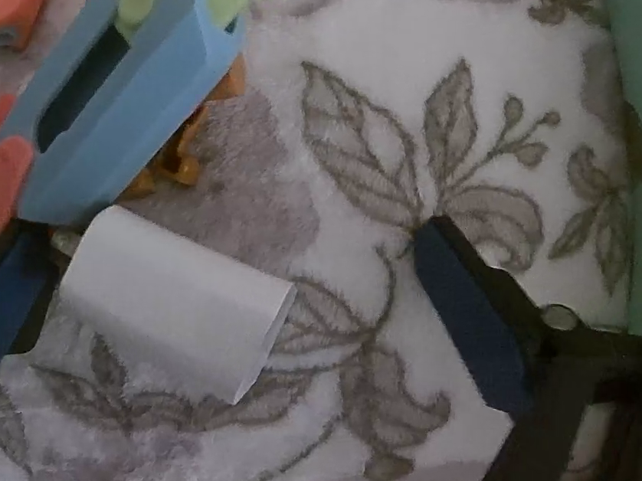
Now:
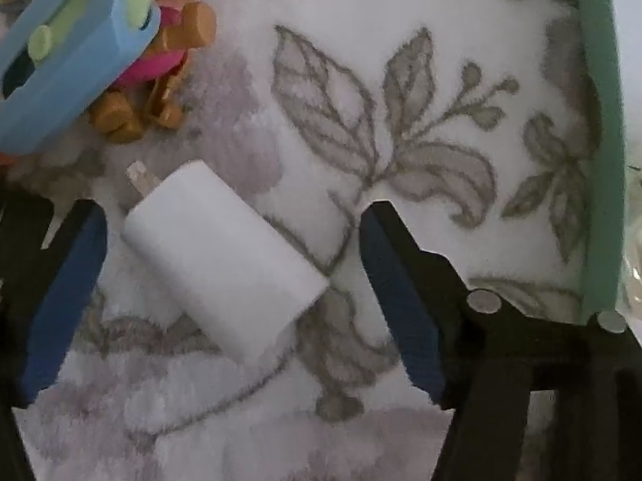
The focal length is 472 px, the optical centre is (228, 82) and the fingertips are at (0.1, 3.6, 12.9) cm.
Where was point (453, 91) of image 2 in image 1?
[496, 128]
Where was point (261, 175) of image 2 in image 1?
[295, 232]
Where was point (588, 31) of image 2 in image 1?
[628, 56]
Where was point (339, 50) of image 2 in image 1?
[373, 87]
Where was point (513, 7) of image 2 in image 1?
[549, 33]
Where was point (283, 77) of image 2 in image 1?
[314, 120]
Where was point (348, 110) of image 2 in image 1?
[388, 155]
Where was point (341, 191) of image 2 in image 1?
[385, 244]
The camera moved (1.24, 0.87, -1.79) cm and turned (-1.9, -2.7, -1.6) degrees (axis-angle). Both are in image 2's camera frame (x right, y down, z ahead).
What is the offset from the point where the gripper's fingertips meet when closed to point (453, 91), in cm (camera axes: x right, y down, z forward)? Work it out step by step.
Same point in image 1: (496, 128)
Lens distortion: too large to triangulate
Depth ≈ 13.4 cm
Right of the camera ≈ 7.0 cm
Down from the camera ≈ 0.3 cm
Offset = (right, down, depth) - fingertips = (7.0, 0.3, 13.4) - (0.1, 3.6, 12.9) = (6.9, -3.3, 0.5) cm
Between the fingers? no
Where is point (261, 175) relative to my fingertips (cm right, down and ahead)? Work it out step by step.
Same point in image 1: (295, 232)
Lens distortion: small
Corrected for the turn = (295, 232) rotated by (1.9, 2.7, 1.6) degrees = (313, 218)
Parallax in x = 313 - 261 = 52 px
Pixels from centre = 313 - 228 = 85 px
Depth = (focal length · move right - pixels from centre · move ahead) / parallax = (472 · 1.24 - 85 · (-1.79)) / 52 = (585.28 - (-152.15)) / 52 = 737.43 / 52 = 14.2 cm
Right of the camera = (x - centre x) · depth / focal length = (261 - 228) · 14.2 / 472 = 1.0 cm
Down from the camera = (y - centre y) · depth / focal length = (175 - 82) · 14.2 / 472 = 2.8 cm
Offset = (right, down, depth) - fingertips = (1.0, 2.8, 14.2) - (0.1, 3.6, 12.9) = (0.9, -0.8, 1.3) cm
Between the fingers? maybe
